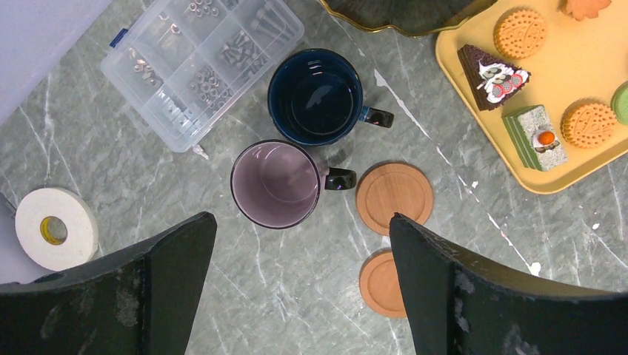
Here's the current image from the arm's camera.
Which one is more in the foreground, the point at (460, 151) or the tape roll seen at (55, 226)? Answer: the point at (460, 151)
camera to the point at (180, 336) longer than camera to the navy mug seen at (314, 95)? (Y/N) Answer: N
Which is closer to where the photo was taken from, the point at (148, 302) or the mauve mug seen at (275, 186)? Answer: the point at (148, 302)
